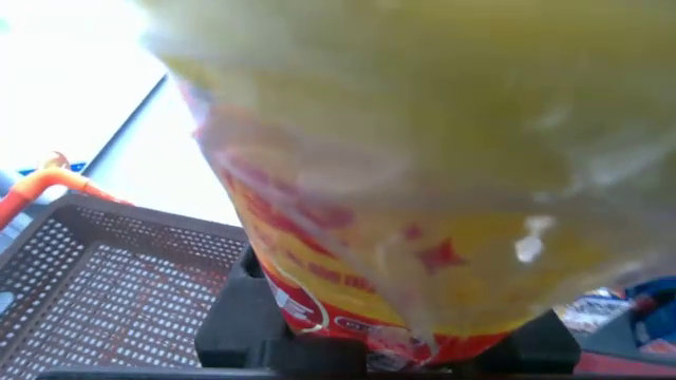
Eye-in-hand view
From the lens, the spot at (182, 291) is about 446 millimeters away.
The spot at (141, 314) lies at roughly 434 millimeters from the camera.
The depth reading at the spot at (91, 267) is 467 millimeters.
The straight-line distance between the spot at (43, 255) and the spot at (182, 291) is 192 millimeters.
